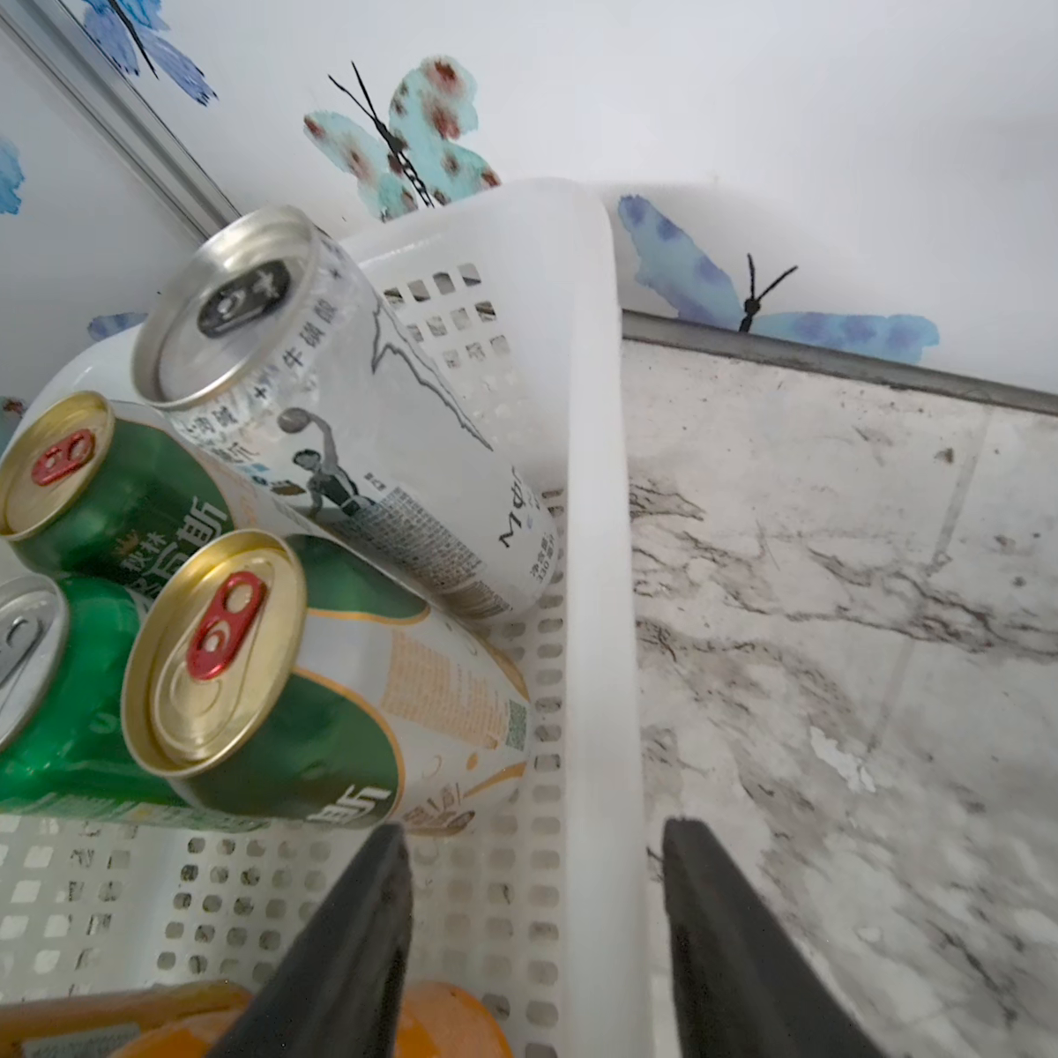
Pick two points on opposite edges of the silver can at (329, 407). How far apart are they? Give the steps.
True span ≈ 14.7 cm
Edges: (185, 267), (531, 605)
Apparent span = √((531 - 185)² + (605 - 267)²) = 484 px
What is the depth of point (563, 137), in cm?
25.1
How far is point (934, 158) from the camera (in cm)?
18.0
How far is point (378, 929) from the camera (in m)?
0.084
